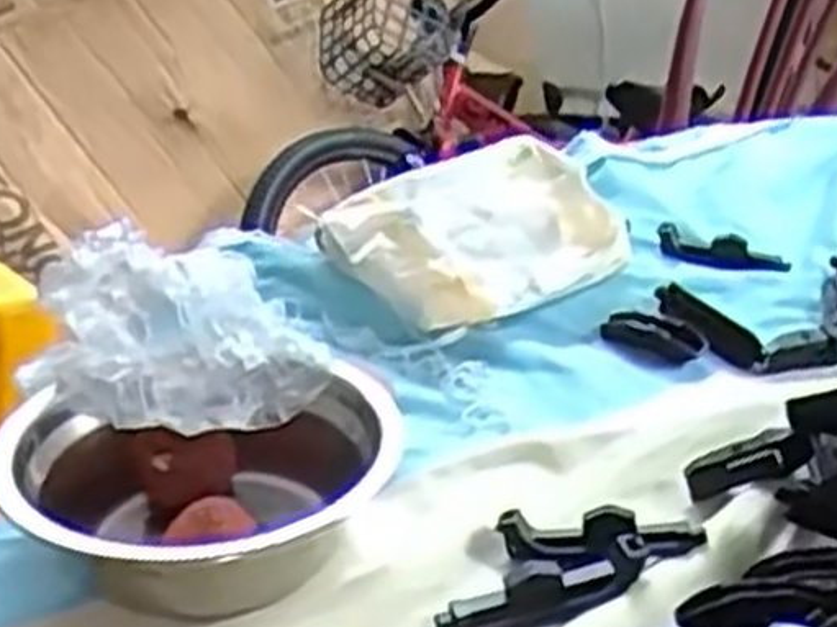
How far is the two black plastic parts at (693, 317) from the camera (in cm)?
62.5
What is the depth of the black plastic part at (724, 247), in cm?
70.8
